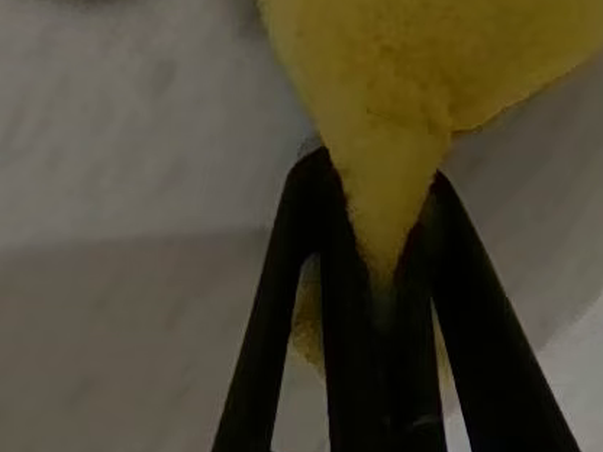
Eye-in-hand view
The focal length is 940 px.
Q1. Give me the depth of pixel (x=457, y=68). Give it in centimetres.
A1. 10.6

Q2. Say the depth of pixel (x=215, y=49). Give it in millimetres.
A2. 120

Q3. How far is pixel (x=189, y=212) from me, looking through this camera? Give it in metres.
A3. 0.122

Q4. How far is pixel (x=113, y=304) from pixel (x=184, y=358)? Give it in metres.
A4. 0.012

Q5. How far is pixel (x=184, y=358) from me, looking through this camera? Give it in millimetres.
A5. 125

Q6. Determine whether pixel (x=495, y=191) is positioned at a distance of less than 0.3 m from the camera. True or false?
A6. True.

